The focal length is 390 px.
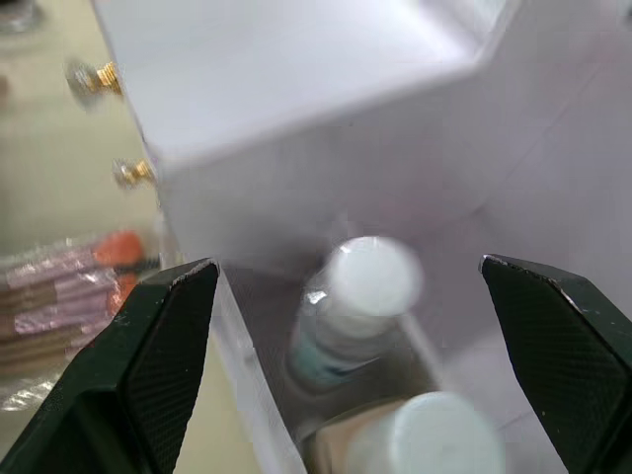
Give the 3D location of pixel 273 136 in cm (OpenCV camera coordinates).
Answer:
(-1.2, -2.6, 10.4)

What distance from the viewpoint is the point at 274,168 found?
11.4 centimetres

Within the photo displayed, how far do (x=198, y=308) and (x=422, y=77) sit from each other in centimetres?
9.1

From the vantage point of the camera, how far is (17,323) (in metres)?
0.18

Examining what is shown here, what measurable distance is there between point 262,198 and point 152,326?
0.214ft

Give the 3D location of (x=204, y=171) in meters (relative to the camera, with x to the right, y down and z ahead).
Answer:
(-0.030, -0.016, 0.103)

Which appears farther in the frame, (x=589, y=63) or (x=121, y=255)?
(x=121, y=255)

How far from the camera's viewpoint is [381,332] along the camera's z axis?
0.10m

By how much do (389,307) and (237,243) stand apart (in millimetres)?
65

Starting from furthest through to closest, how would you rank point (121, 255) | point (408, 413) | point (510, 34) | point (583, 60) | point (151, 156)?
point (121, 255)
point (583, 60)
point (510, 34)
point (151, 156)
point (408, 413)

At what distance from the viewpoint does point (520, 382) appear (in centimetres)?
8.5

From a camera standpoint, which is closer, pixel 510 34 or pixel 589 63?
pixel 510 34

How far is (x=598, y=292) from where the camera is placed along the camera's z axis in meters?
0.07

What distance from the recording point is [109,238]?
0.21 meters

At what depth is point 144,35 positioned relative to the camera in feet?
0.38

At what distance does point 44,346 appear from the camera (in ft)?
0.57

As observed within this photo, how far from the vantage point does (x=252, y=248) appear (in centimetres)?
14.4

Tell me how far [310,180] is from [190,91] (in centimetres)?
4.4

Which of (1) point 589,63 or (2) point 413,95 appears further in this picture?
(1) point 589,63

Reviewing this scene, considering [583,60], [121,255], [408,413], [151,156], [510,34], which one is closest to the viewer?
[408,413]

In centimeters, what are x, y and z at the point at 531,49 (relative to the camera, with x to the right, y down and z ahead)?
(7.1, -6.0, 12.6)

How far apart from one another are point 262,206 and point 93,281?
0.397ft

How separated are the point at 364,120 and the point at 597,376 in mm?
85
